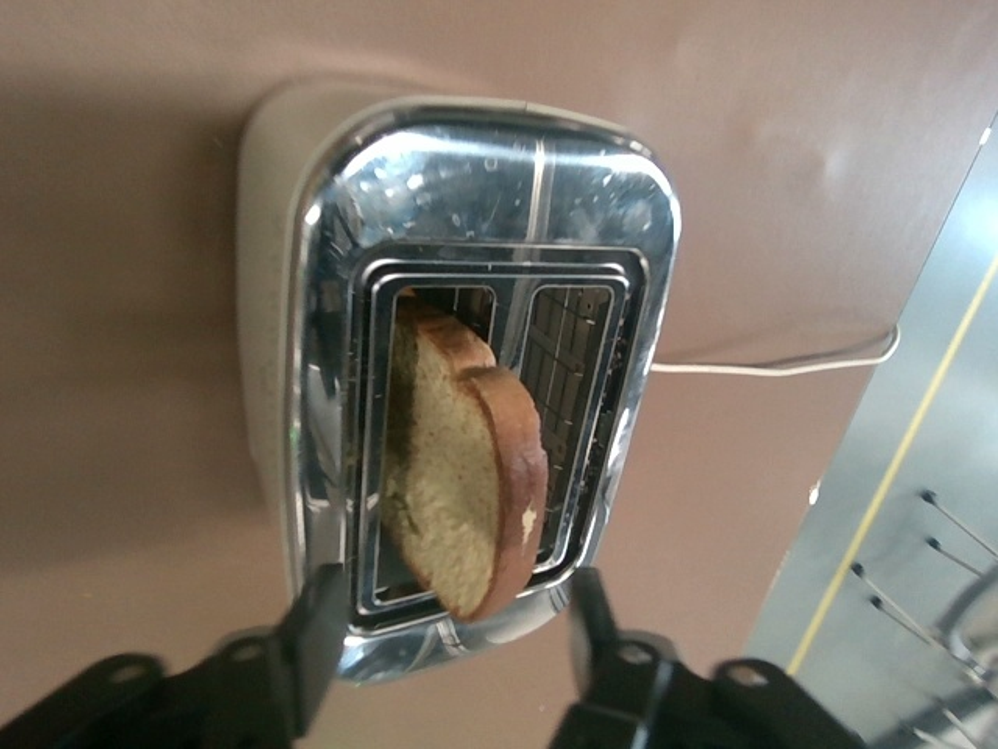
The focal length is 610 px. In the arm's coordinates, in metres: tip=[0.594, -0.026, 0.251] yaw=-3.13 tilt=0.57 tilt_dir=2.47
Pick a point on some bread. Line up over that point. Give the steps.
Bread: at (462, 468)
Going straight down, the gripper lands at: (382, 459)
Gap right in the picture ≈ 0.020 m
Gap up in the picture ≈ 0.006 m
Picture right, in the arm's axes = (cos(yaw), sin(yaw)) = (cos(-3.13), sin(-3.13)) = (-1.000, -0.012)
Picture up, in the arm's axes = (-sin(yaw), cos(yaw)) = (0.012, -1.000)
Move = gap right × picture right + gap up × picture up = 0.020 × (-1.000, -0.012) + 0.006 × (0.012, -1.000) = (-0.020, -0.006) m
New position = tip + move = (0.594, -0.026) + (-0.020, -0.006) = (0.574, -0.032) m
Distance to move = √((-0.020)² + (-0.006)²) = 0.021 m
Lined up before the move (within 0.02 m)? 0.021 ≥ 0.02, so no
